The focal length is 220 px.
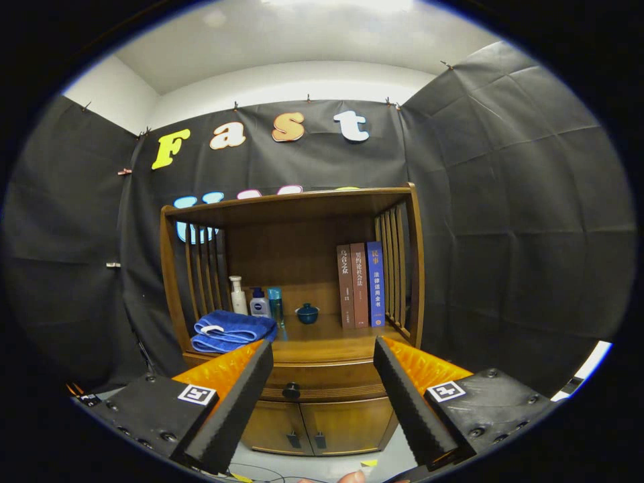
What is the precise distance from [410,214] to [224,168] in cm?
113.2

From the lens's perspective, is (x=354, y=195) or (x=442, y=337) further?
(x=442, y=337)

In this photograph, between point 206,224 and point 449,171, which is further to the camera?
point 449,171

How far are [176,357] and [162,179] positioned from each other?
1.31m

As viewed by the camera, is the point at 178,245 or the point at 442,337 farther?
the point at 178,245

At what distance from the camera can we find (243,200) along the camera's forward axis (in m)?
0.41

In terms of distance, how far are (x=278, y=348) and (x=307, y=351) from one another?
7.4 centimetres

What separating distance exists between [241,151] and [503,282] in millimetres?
1538

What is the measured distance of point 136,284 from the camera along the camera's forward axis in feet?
3.20

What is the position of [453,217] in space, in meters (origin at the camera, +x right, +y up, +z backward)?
(0.633, 0.138, -0.918)

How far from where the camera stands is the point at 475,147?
0.73 meters

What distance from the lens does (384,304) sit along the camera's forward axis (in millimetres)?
569

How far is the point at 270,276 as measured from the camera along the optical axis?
748 mm

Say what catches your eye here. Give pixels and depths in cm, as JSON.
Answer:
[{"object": "small dark-blue lidded bowl", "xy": [308, 313], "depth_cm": 62.4}, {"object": "slatted side panel", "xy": [396, 268], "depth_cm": 54.7}, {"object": "small blue-and-white bottle", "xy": [259, 303], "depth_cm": 63.6}, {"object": "drawer", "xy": [323, 382], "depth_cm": 37.6}, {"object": "folded blue towel", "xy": [233, 331], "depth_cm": 44.4}]

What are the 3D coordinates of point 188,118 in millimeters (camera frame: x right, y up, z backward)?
(-999, 1083, -1168)

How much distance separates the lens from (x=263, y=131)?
3.883ft

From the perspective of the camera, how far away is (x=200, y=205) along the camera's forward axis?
41.6cm

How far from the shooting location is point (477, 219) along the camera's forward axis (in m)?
0.78
